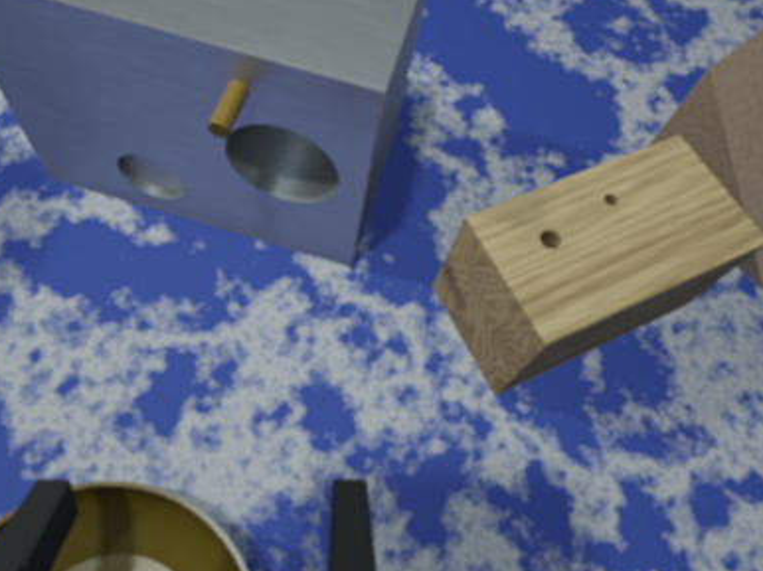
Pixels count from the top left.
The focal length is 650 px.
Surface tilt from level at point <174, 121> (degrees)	90
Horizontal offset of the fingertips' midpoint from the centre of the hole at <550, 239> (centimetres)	12.2
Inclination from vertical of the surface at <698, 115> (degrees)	0
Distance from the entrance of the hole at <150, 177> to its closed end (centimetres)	0.4
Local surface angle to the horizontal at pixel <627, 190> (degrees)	1
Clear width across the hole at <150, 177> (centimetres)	2.4
